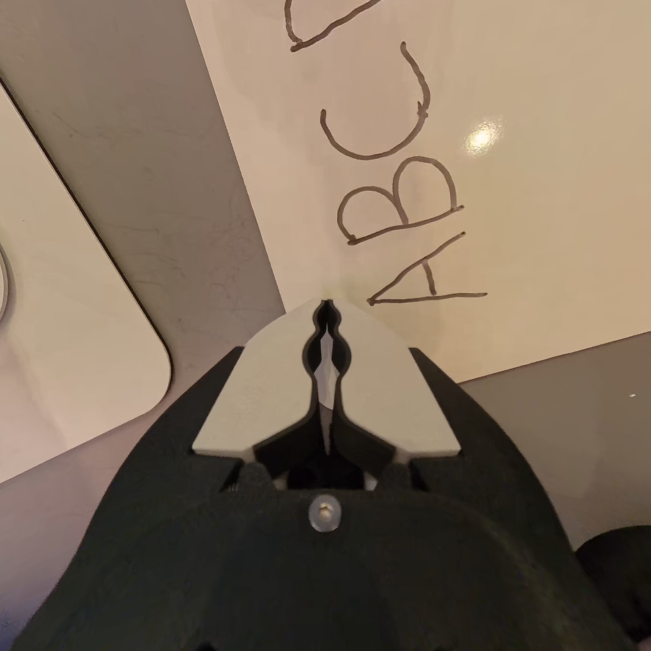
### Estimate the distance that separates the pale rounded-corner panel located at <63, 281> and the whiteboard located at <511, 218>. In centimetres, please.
My estimate is 23.2 centimetres.

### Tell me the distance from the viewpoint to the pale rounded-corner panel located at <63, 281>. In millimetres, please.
141 millimetres, roughly.

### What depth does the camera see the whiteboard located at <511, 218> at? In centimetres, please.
Roughly 14.0 centimetres.

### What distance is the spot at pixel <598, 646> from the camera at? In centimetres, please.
3.8 centimetres or so.

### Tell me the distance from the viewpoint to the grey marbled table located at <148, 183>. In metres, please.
0.136 metres or so.

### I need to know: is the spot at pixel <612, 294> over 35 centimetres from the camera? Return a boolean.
False

